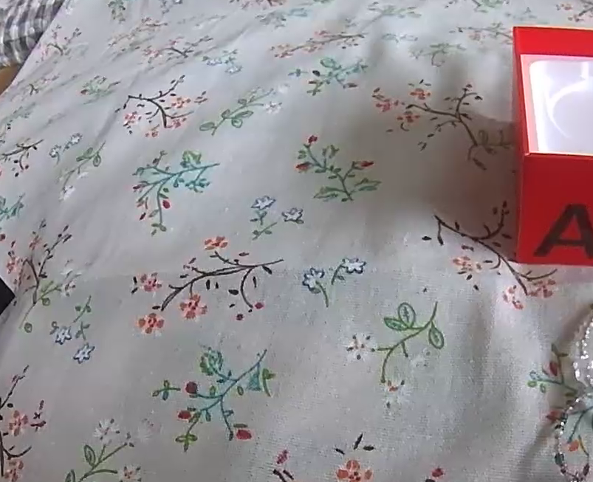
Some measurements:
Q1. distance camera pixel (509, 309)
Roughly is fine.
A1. ~7in

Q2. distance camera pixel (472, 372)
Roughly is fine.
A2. ~7in

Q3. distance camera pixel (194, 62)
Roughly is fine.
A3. ~14in

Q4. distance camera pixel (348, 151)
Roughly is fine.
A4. ~10in

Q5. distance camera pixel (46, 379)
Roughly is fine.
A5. ~8in

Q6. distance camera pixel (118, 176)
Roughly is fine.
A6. ~11in

